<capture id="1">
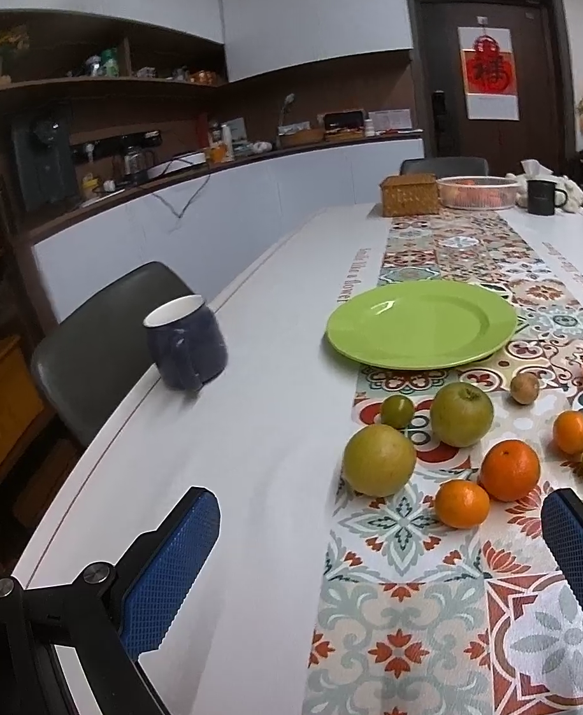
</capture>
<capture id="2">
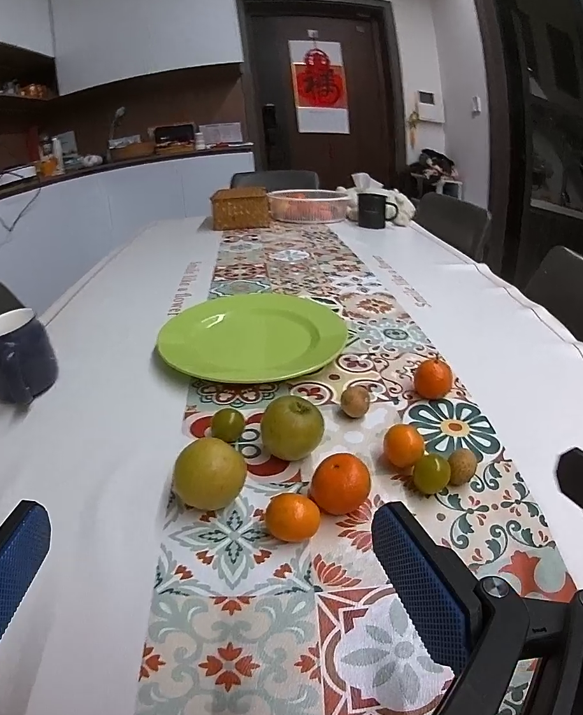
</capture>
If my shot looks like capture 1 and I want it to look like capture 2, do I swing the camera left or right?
right
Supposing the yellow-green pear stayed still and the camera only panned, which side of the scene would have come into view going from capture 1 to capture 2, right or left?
right
